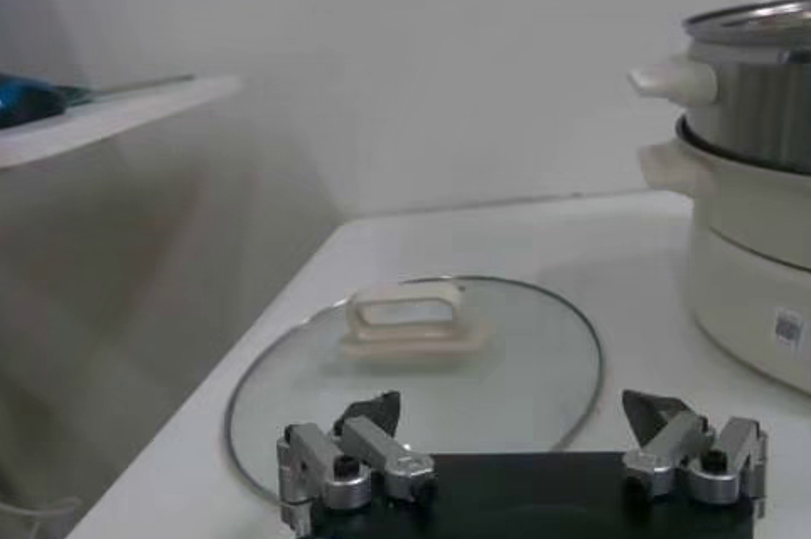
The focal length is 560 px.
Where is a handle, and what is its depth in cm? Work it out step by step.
Position in the image: (678, 80)
Opposite edges: (631, 81), (717, 81)
Apparent size = 717 - 631 = 86 px
Physical size ≈ 5.3 cm
Depth = focal length × physical size / apparent size = 560 × 5.3 / 86 = 34.5 cm
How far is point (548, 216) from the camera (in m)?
0.687
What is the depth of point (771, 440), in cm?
32.6
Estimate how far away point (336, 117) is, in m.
0.719
